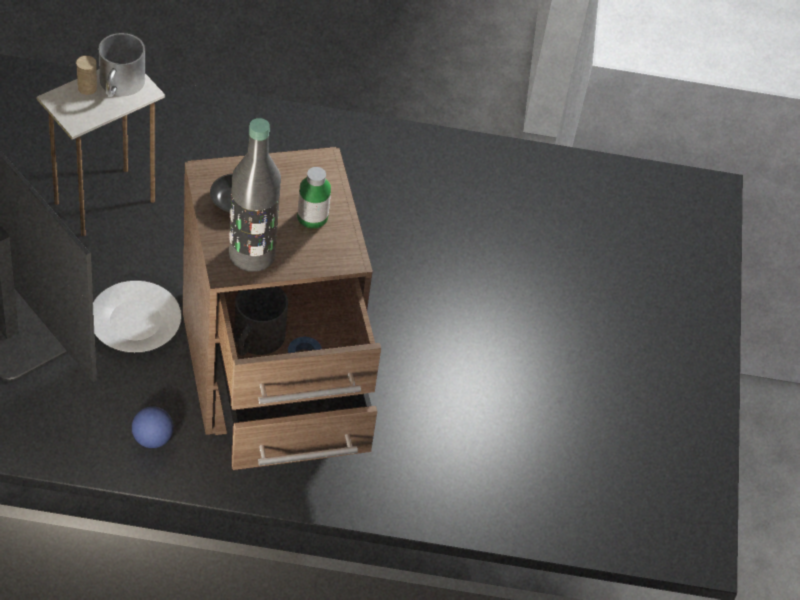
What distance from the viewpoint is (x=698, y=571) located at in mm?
3214

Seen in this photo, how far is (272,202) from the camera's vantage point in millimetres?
2886

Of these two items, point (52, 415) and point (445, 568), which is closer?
point (52, 415)

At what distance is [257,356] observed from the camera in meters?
3.058

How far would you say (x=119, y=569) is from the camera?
2987mm

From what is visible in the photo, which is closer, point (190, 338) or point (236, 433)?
point (236, 433)

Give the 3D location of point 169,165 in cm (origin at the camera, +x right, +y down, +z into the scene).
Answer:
(-45.8, -26.7, 368.1)

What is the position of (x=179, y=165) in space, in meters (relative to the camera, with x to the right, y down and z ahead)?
(-0.439, -0.268, 3.683)

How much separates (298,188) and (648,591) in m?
1.461

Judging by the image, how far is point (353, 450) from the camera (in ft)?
9.995

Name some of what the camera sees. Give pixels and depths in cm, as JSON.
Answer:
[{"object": "mug", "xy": [122, 64], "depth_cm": 332.0}, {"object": "bottle", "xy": [314, 199], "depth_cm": 301.4}]

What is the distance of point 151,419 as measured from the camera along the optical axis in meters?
3.211

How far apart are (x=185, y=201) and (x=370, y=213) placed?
0.557 m

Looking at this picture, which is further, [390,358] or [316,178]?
[390,358]

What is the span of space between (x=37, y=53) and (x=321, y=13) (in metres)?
0.788

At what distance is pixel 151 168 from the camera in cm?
354.0

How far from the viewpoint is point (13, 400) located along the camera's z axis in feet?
10.806

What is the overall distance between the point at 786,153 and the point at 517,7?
4.961 feet
